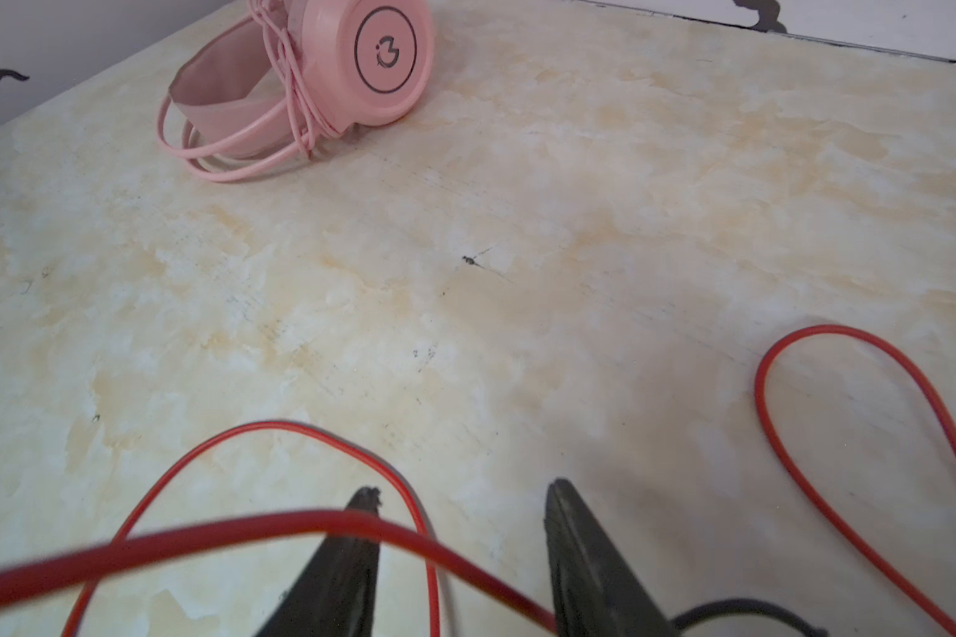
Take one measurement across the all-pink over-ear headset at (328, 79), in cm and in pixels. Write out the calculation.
True size: about 13.9 cm
Edge pixels: (248, 5), (377, 125)
Size in pixels = sqrt((377 - 248)^2 + (125 - 5)^2) = 176 px
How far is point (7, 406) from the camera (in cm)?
22.6
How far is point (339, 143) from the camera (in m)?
0.323
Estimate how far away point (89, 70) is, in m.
0.528
